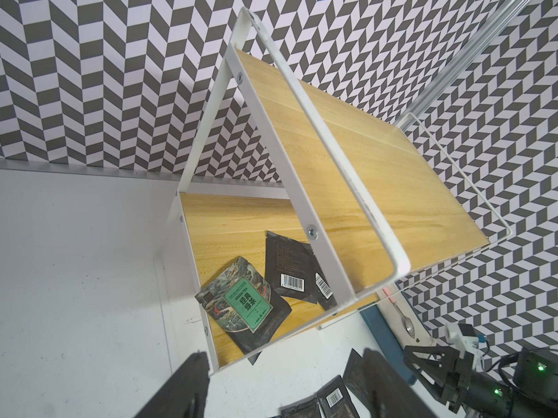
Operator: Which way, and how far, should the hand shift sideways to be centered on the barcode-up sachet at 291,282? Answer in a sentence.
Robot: The arm's lateral step to align the jaws with the barcode-up sachet at 291,282 is 30 mm to the right.
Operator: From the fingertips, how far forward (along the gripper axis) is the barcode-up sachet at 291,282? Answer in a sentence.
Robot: Along the gripper's pointing direction, the barcode-up sachet at 291,282 lies ahead of the fingertips by 174 mm.
